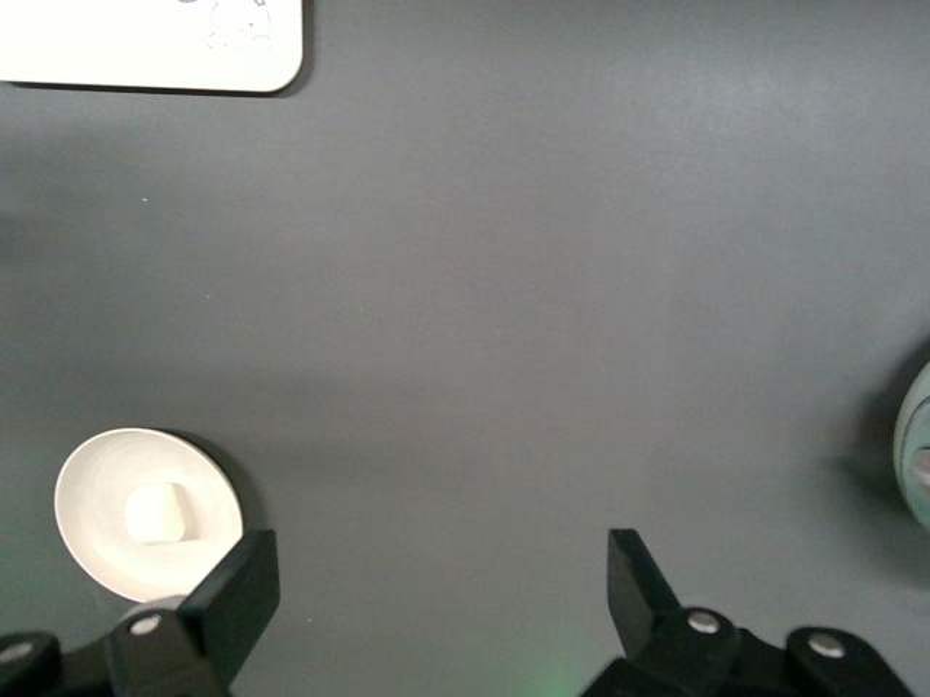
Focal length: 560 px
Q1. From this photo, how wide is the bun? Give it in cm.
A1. Approximately 6.3 centimetres

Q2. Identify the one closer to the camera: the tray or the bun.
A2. The tray

